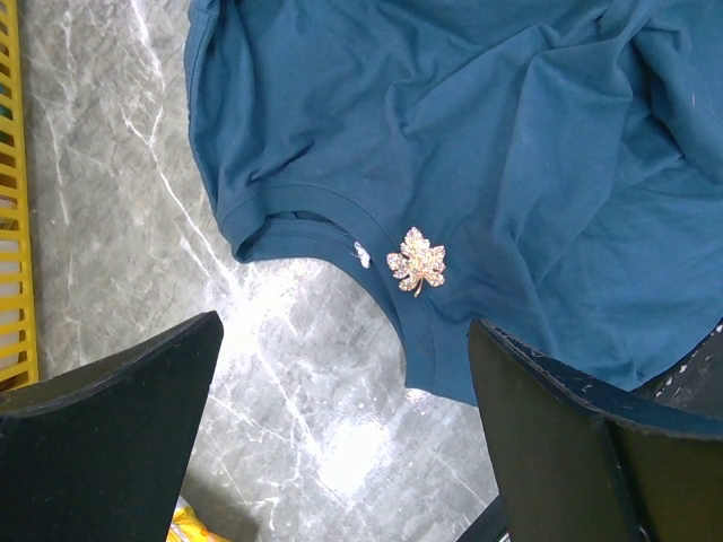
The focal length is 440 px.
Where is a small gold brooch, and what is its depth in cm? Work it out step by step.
Pixel: (420, 262)
Edge pixels: (399, 248), (441, 284)
Apparent size = √((441 - 399)² + (284 - 248)²) = 55 px
True size ≈ 3.7 cm
Depth = focal length × true size / apparent size = 440 × 3.7 / 55 = 29.6 cm
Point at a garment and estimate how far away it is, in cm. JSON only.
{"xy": [543, 136], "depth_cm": 26.5}
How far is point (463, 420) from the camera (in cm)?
31.5
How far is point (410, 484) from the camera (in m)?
0.316
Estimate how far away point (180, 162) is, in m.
0.316
